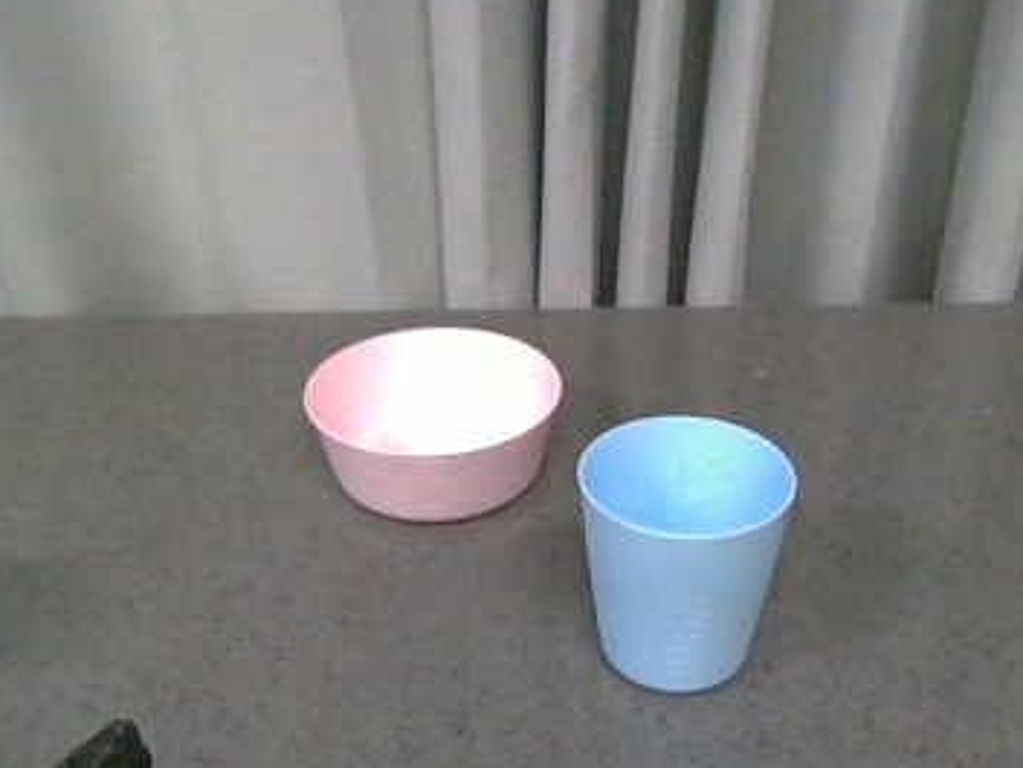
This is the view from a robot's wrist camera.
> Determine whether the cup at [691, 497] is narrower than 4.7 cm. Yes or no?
no
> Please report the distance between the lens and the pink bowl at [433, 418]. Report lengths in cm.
Roughly 59.5 cm.
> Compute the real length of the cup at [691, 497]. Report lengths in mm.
Best guess, 103 mm.
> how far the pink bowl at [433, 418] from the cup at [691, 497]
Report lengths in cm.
I get 18.9 cm.
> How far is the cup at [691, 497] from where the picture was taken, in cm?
44.7 cm or so.
